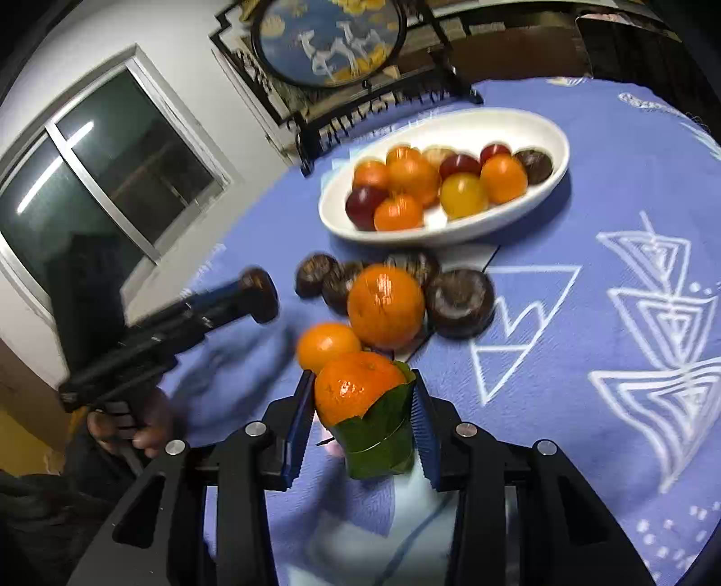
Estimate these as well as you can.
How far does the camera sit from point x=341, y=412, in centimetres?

around 9.8 centimetres

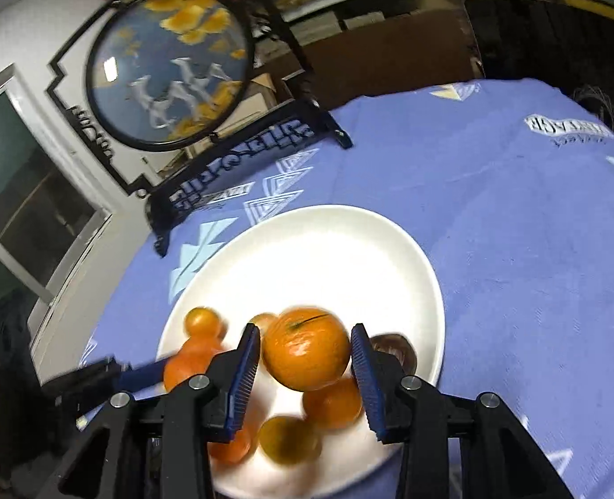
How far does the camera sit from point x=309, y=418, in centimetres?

around 14.1 centimetres

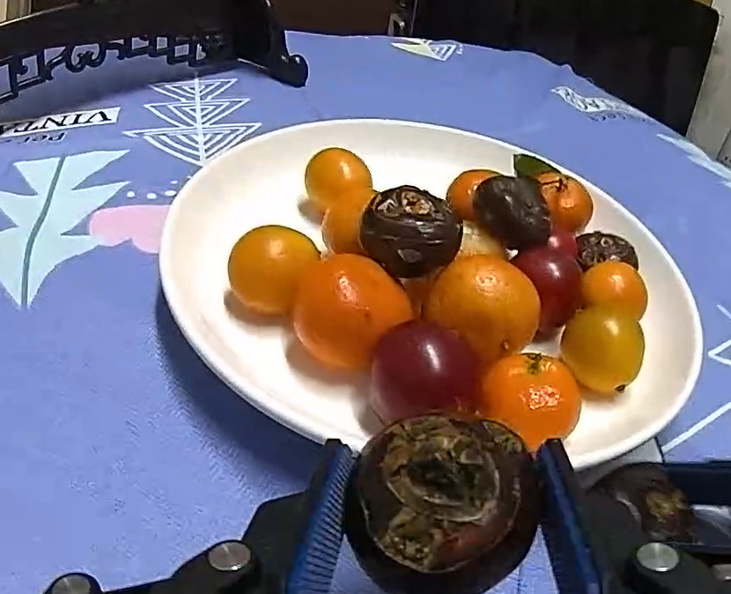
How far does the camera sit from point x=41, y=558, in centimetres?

around 13.9 centimetres

